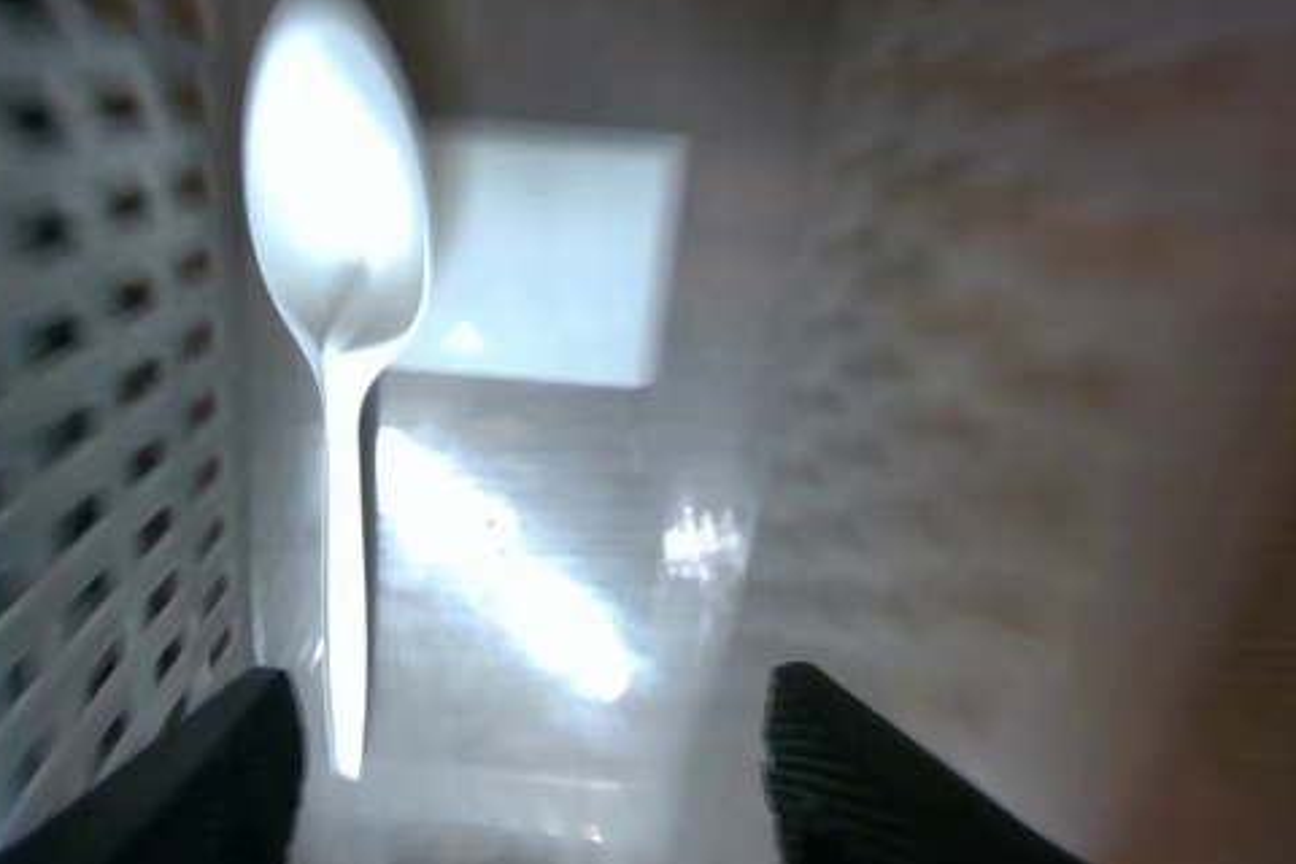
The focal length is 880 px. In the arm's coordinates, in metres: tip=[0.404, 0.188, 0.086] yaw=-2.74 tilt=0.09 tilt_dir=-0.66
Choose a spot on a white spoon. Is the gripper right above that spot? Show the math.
White spoon: pixel (330, 122)
Where the gripper would land: (542, 427)
Error right in the picture ≈ -0.040 m
Error up in the picture ≈ 0.060 m
Picture right, in the arm's axes = (cos(yaw), sin(yaw)) = (cos(-2.74), sin(-2.74)) = (-0.920, -0.391)
Picture up, in the arm's axes = (-sin(yaw), cos(yaw)) = (0.391, -0.920)
Move = error right × picture right + error up × picture up = -0.040 × (-0.920, -0.391) + 0.060 × (0.391, -0.920) = (0.060, -0.040) m
New position = tip + move = (0.404, 0.188) + (0.060, -0.040) = (0.464, 0.148) m
Length of the move = √(0.060² + (-0.040)²) = 0.072 m
Lined up (within 0.02 m)? 0.072 ≥ 0.02, so no
